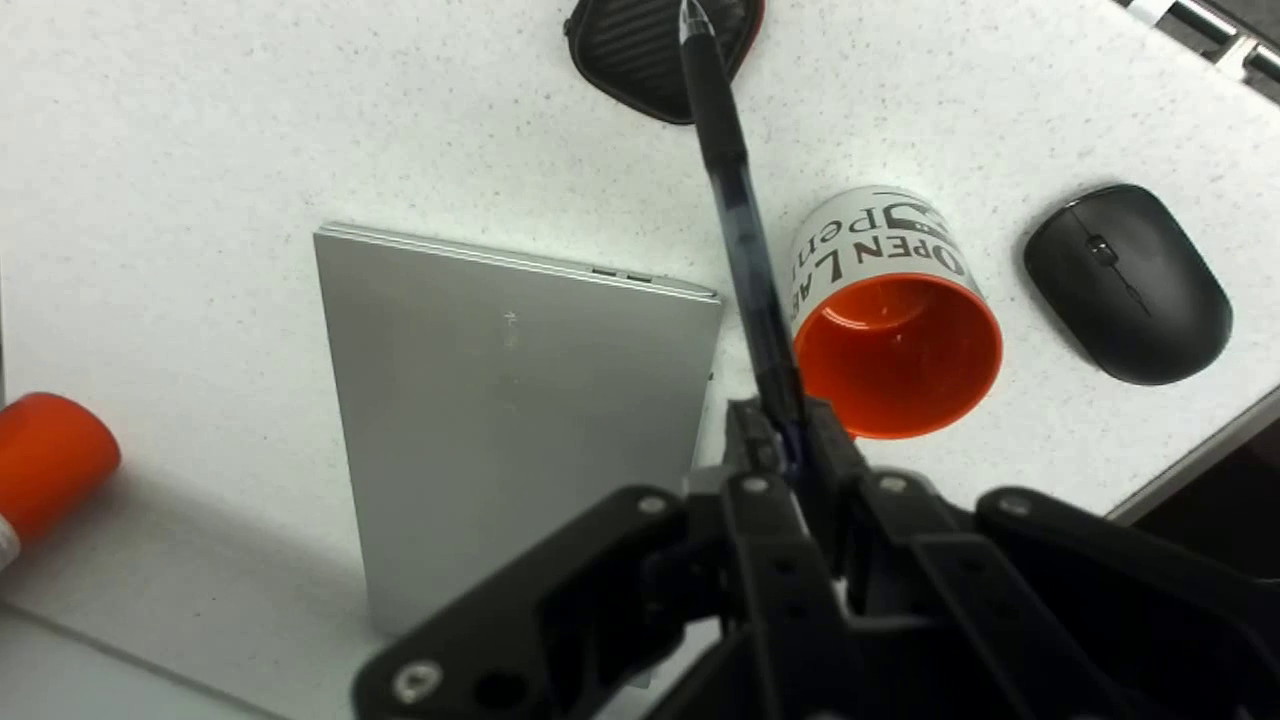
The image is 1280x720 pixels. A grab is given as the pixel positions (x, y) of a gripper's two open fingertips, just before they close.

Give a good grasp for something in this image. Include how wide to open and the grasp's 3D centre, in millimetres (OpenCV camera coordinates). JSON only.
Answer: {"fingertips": [[1042, 330], [1216, 233]], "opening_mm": 83, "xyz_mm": [237, -39, 362]}

